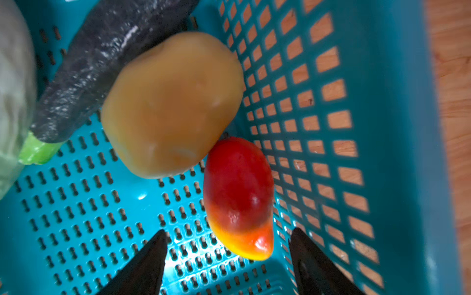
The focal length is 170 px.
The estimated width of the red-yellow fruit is 47mm.
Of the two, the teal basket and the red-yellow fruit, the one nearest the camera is the teal basket.
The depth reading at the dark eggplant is 102mm.
